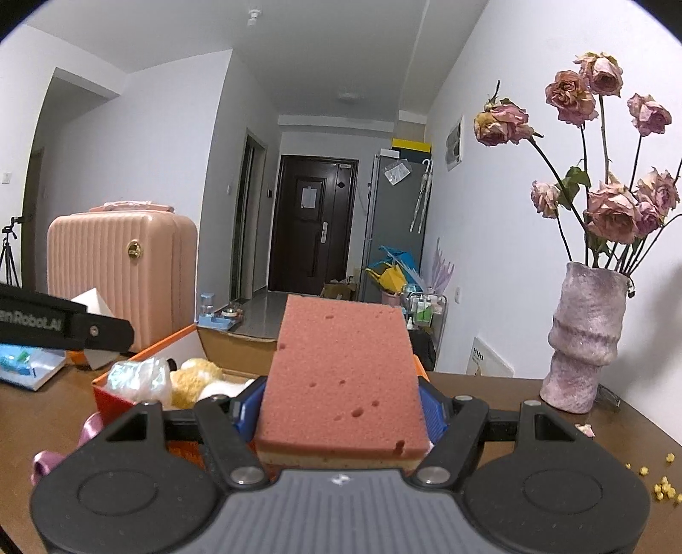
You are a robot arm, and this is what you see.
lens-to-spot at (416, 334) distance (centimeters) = 114.8
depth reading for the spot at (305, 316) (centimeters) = 15.9
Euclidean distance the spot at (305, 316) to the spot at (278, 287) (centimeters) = 479.0
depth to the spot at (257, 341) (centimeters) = 43.4
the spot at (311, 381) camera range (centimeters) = 12.6
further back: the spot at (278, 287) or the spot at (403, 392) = spot at (278, 287)
